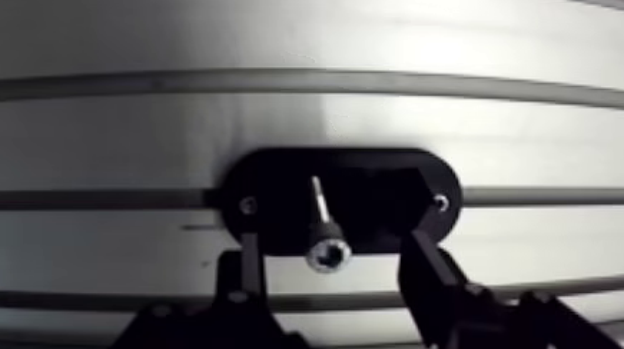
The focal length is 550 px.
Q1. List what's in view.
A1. A hex-socket bolt, a black oval plate, two black gripper fingers and a slotted metal surface are in view.

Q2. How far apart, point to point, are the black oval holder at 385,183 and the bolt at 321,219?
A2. 4.3 centimetres.

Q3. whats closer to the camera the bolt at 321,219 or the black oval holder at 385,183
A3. The bolt.

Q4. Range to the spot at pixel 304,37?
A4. 22.1 centimetres.

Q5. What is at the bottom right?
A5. It is a black gripper finger.

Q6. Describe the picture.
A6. A black gripper reaches toward a black oval plate and a socket-head bolt on a pale, slotted metal surface.

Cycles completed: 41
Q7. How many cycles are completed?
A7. 41 cycles are completed.

